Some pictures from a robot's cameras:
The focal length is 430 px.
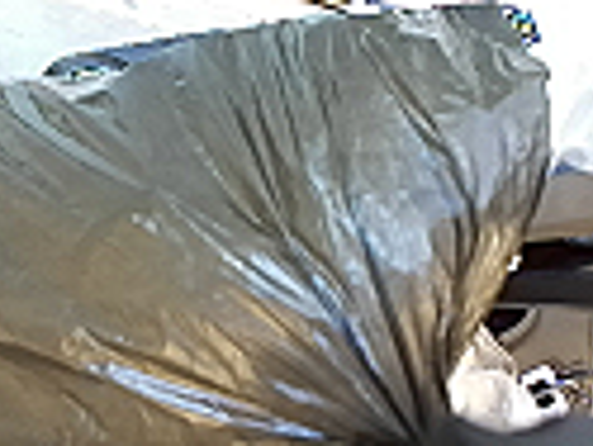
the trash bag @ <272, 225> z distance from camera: 0.128 metres
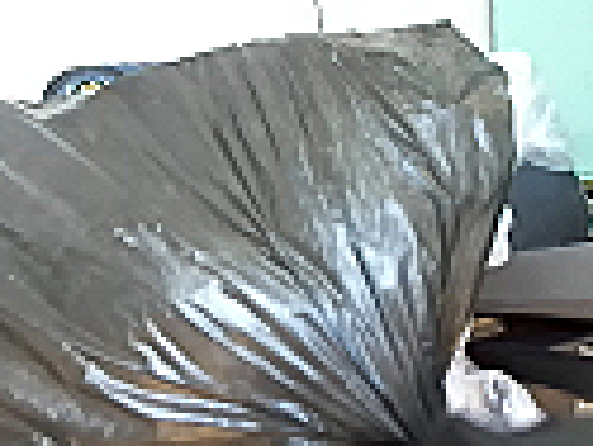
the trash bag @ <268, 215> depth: 0.130 metres
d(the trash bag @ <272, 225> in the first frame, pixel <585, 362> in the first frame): 0.529 metres
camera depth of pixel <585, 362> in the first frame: 0.492 metres
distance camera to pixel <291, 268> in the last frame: 0.123 metres
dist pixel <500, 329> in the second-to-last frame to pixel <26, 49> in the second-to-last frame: 0.783 metres
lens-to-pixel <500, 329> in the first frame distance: 0.477 metres
